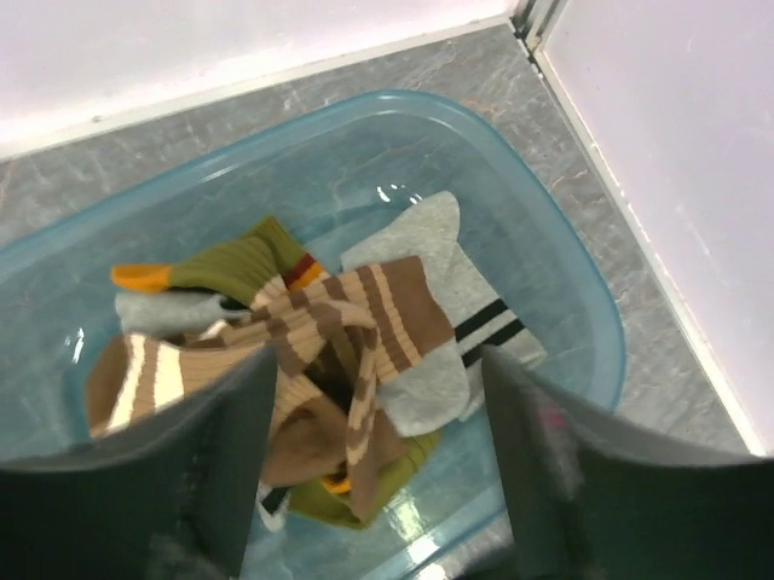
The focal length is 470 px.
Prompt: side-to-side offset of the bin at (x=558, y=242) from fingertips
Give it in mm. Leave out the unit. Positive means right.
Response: +115

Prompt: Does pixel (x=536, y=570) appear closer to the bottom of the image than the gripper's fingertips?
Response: yes

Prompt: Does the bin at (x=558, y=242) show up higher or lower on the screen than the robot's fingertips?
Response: higher

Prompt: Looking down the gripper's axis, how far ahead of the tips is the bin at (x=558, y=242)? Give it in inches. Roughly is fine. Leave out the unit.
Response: 5

